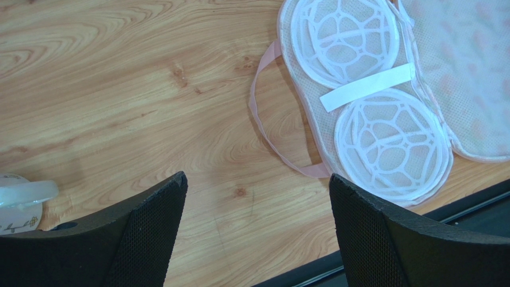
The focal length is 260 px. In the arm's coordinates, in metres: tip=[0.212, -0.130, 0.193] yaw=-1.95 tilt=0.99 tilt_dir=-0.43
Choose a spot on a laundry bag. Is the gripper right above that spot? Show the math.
Laundry bag: pixel (397, 64)
Where the gripper would land: (247, 177)
Gap right in the image ≈ 0.210 m
Gap up in the image ≈ 0.160 m
Image right, in the arm's axes = (cos(yaw), sin(yaw)) = (cos(-1.95), sin(-1.95)) = (-0.370, -0.929)
Image up, in the arm's axes = (-sin(yaw), cos(yaw)) = (0.929, -0.370)
Move = gap right * image right + gap up * image up = 0.210 * (-0.370, -0.929) + 0.160 * (0.929, -0.370) = (0.071, -0.254) m
Goal = tip + move = (0.212, -0.130) + (0.071, -0.254) = (0.283, -0.384) m
Distance to move = sqrt(0.071^2 + (-0.254)^2) = 0.264 m
Lined up (within 0.02 m)? 0.264 >= 0.02, so no
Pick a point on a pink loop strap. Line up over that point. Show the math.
Pink loop strap: pixel (316, 170)
Where the gripper would land: (247, 177)
Gap right in the image ≈ 0.090 m
Gap up in the image ≈ 0.009 m
Image right, in the arm's axes = (cos(yaw), sin(yaw)) = (cos(-1.95), sin(-1.95)) = (-0.370, -0.929)
Image up, in the arm's axes = (-sin(yaw), cos(yaw)) = (0.929, -0.370)
Move = gap right * image right + gap up * image up = 0.090 * (-0.370, -0.929) + 0.009 * (0.929, -0.370) = (-0.025, -0.087) m
Goal = tip + move = (0.212, -0.130) + (-0.025, -0.087) = (0.187, -0.217) m
Distance to move = sqrt((-0.025)^2 + (-0.087)^2) = 0.091 m
Lined up before the move (within 0.02 m)? 0.091 >= 0.02, so no
